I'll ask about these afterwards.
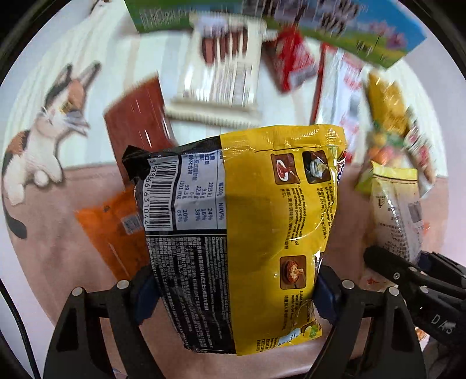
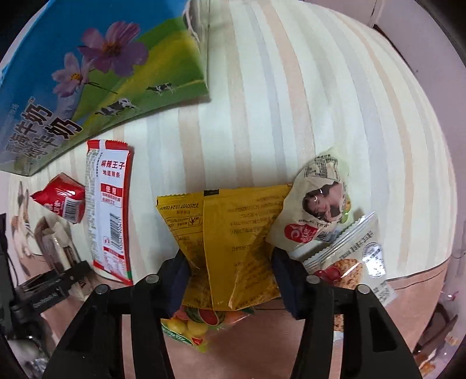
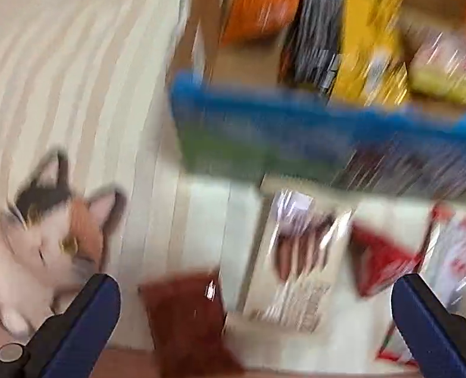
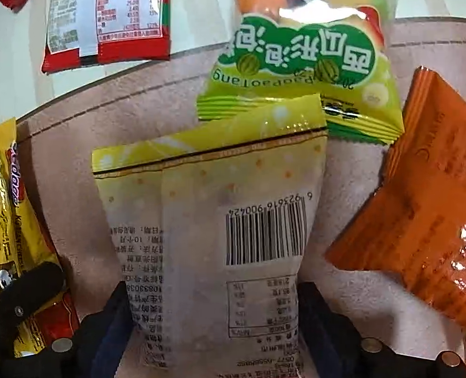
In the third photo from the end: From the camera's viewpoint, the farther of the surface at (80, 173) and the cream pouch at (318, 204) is the surface at (80, 173).
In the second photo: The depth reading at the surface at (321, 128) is 9.8 cm.
